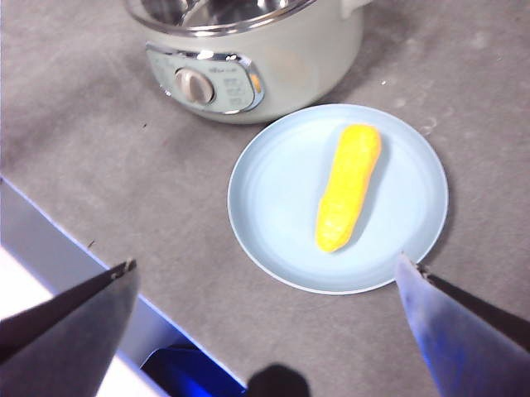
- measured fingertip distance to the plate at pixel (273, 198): 24 cm
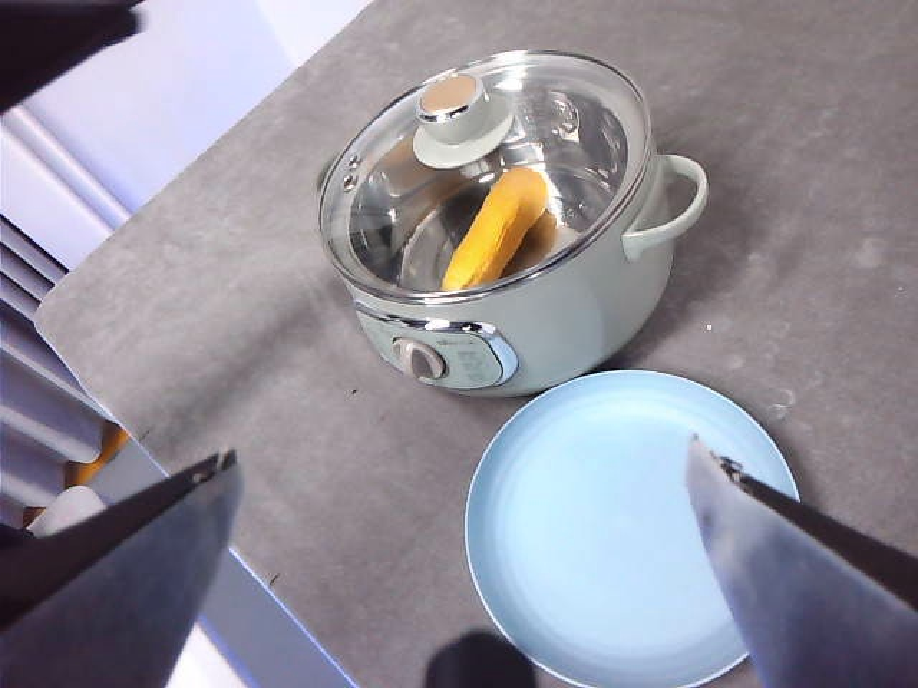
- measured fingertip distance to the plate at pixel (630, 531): 30 cm
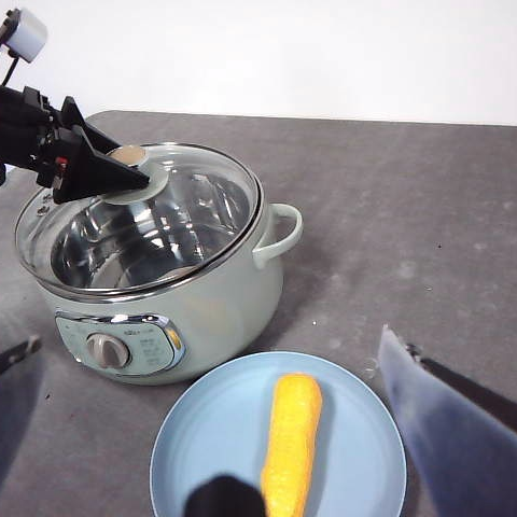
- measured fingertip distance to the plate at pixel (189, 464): 31 cm
